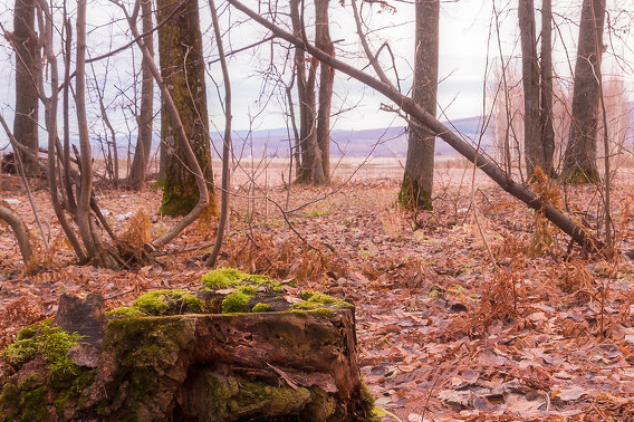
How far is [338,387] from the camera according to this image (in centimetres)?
261

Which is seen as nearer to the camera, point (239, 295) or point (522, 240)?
point (239, 295)

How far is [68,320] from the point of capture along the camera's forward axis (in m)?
2.71

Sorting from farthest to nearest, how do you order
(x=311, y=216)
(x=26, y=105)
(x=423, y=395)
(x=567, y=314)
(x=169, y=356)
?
1. (x=26, y=105)
2. (x=311, y=216)
3. (x=567, y=314)
4. (x=423, y=395)
5. (x=169, y=356)

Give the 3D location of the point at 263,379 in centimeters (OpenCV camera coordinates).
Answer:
(-18, 57, 260)

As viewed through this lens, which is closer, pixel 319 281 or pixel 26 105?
pixel 319 281

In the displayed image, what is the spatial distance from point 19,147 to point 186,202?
2.91 m

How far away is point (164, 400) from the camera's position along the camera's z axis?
8.21 feet

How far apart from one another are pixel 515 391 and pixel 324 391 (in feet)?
5.47

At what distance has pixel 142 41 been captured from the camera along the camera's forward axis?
6.26 m

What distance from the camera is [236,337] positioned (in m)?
2.59

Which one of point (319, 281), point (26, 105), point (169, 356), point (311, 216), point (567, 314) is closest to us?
point (169, 356)

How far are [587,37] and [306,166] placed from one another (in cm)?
610

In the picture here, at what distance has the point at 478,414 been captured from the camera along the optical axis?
3518 mm

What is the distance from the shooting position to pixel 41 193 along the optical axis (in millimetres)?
15199

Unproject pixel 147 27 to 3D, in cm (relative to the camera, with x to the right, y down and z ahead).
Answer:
(-168, -181, 813)

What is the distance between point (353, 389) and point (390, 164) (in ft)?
121

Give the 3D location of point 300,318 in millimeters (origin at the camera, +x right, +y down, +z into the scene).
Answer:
(-54, 369, 2608)

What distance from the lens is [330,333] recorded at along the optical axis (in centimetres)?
261

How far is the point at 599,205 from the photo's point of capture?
23.5 ft

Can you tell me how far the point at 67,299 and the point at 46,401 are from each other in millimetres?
434

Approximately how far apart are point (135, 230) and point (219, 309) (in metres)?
4.57

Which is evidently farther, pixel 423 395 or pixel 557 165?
pixel 557 165
